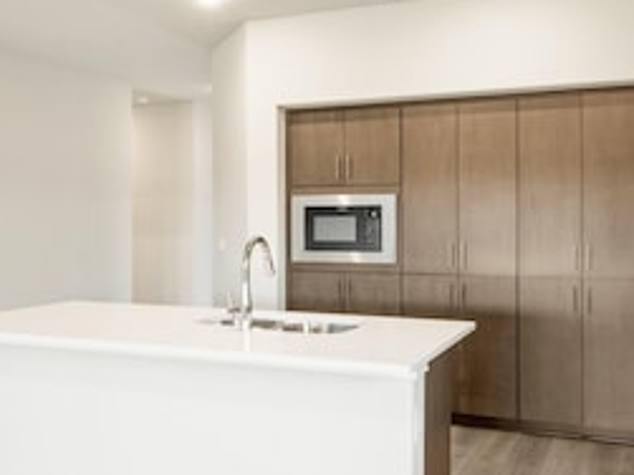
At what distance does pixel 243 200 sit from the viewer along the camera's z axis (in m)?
5.37

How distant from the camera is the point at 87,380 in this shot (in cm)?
327

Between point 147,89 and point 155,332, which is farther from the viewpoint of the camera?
point 147,89

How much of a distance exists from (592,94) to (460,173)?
0.91 metres

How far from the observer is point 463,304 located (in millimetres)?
4896

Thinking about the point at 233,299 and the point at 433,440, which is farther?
the point at 233,299

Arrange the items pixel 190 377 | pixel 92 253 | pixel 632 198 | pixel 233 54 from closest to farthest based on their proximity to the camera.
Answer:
1. pixel 190 377
2. pixel 632 198
3. pixel 233 54
4. pixel 92 253

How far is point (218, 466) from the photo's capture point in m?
3.05

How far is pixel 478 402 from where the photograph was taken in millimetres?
4890

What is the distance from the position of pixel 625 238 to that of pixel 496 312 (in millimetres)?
878

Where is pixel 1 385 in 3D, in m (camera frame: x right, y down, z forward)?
(-1.41, 0.65, 3.46)

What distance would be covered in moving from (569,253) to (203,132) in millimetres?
5079

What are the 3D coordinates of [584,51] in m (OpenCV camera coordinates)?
(1.53, -1.07, 4.37)

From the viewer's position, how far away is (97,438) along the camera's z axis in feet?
10.7

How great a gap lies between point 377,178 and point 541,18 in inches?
56.3

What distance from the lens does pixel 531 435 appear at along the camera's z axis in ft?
15.6

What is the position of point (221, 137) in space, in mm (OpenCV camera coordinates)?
(-711, -747, 5664)

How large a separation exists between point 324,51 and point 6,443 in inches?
119

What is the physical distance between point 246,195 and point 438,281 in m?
1.45

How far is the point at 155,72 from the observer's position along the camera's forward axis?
6.81 m

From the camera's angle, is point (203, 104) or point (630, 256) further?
point (203, 104)

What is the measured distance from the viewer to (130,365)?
125 inches

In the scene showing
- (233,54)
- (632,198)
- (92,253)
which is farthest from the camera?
(92,253)
